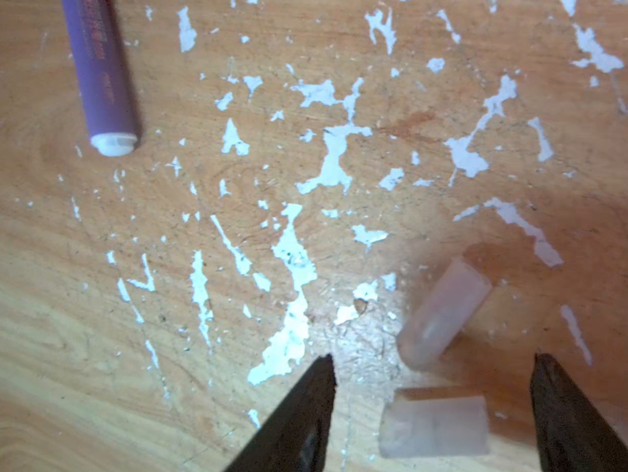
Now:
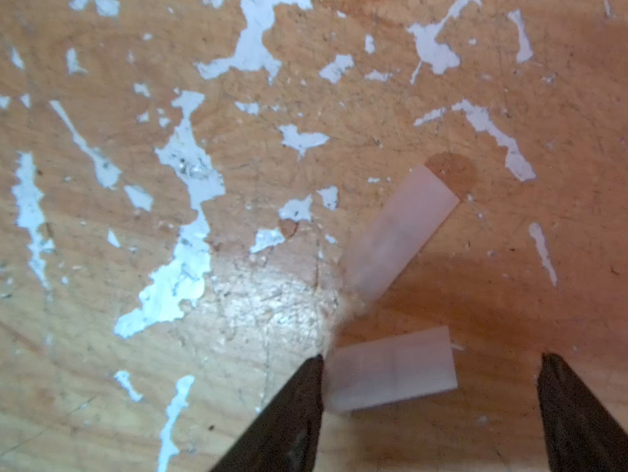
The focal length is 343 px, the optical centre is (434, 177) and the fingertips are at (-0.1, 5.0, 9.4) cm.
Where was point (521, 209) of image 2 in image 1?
[552, 292]
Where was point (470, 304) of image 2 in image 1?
[509, 377]
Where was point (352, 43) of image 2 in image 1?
[402, 158]
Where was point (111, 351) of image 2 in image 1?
[246, 394]
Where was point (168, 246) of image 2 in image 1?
[280, 317]
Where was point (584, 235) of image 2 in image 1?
[617, 317]
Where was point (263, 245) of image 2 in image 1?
[343, 319]
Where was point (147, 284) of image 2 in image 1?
[267, 346]
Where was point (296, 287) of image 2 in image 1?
[368, 353]
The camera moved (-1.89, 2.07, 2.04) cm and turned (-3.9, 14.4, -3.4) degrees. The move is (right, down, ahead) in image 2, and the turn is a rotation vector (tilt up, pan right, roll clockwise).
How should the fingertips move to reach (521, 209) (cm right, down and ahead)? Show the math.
In image 1: (552, 292)
Lens distortion: small
Without the rotation = (552, 292) rotated by (3.9, -14.4, 3.4) degrees = (454, 265)
Parallax in x = 454 − 521 = -67 px
Pixels from centre = 454 − 434 = 20 px
Depth = (focal length × move right − pixels from centre × move ahead) / parallax = (343 × (-1.89) − 20 × 2.04) / (-67) = (-648.27 − 40.8) / (-67) = -689.07 / (-67) = 10.3 cm
Right of the camera = (x − centre x) × depth / focal length = (521 − 434) × 10.3 / 343 = 2.6 cm
Down from the camera = (y − centre y) × depth / focal length = (209 − 177) × 10.3 / 343 = 1.0 cm
From the fingertips = (right, down, depth) − fingertips = (2.6, 1.0, 10.3) − (-0.1, 5.0, 9.4) = (2.7, -4.0, 0.9) cm
Between the fingers? no
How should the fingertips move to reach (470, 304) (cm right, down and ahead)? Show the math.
In image 1: (509, 377)
Lens distortion: small
Without the rotation = (509, 377) rotated by (3.9, -14.4, 3.4) degrees = (410, 345)
Parallax in x = 410 − 470 = -60 px
Pixels from centre = 410 − 434 = -24 px
Depth = (focal length × move right − pixels from centre × move ahead) / parallax = (343 × (-1.89) − (-24) × 2.04) / (-60) = (-648.27 − (-48.96)) / (-60) = -599.31 / (-60) = 10.0 cm
Right of the camera ≈ 1.1 cm
Down from the camera ≈ 3.5 cm
From the fingertips = (right, down, depth) − fingertips = (1.1, 3.5, 10.0) − (-0.1, 5.0, 9.4) = (1.2, -1.5, 0.6) cm
Between the fingers? maybe
